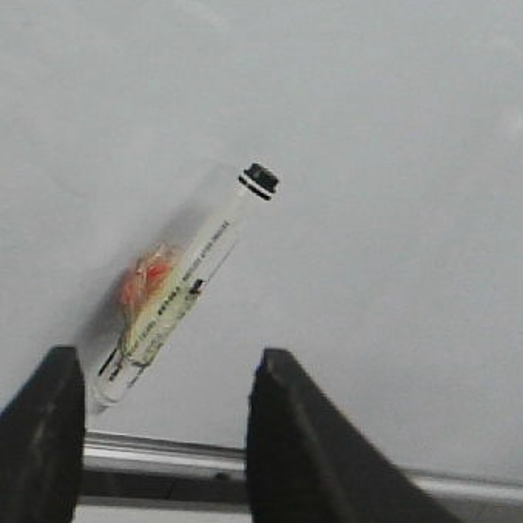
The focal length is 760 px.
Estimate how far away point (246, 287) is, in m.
0.34
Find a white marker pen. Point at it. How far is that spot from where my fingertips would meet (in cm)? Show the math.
Where the fingertips would meet: pixel (171, 401), depth ≈ 11.6 cm
White marker pen: pixel (144, 338), depth ≈ 31.0 cm
Forward = object depth - fingertip depth = 31.0 - 11.6 = 19.4 cm
Right of the fingertips ≈ -1.2 cm
Down from the fingertips ≈ 2.9 cm
Straight-line distance = sqrt(forward^2 + right^2 + down^2) = sqrt(19.4^2 + (-1.2)^2 + 2.9^2) = 19.7 cm
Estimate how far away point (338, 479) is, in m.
0.08
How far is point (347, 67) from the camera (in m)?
0.30
